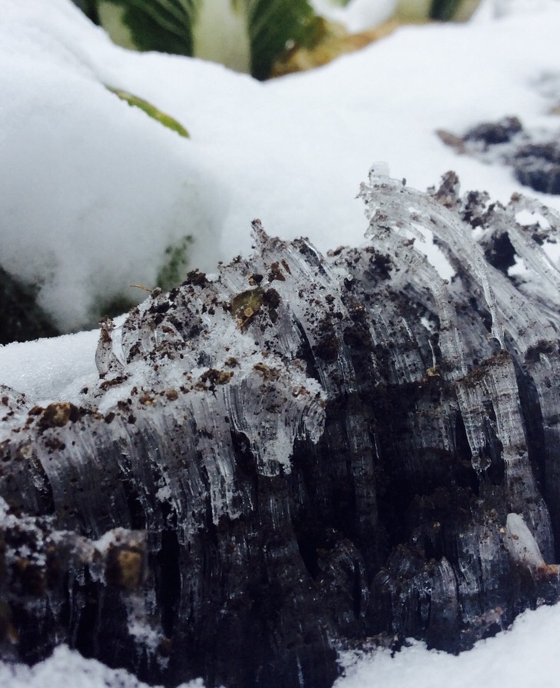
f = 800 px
| the green leaf at (150, 111) camera distance | 33.2 cm |
| point (336, 520) camera distance | 19.9 cm |
| point (550, 475) camera distance | 21.1 cm |
| point (249, 167) camera distance | 31.7 cm |
| point (322, 330) camera distance | 20.5 cm |
| 3D distance between the green leaf at (150, 111) and point (336, 520) | 20.6 cm |
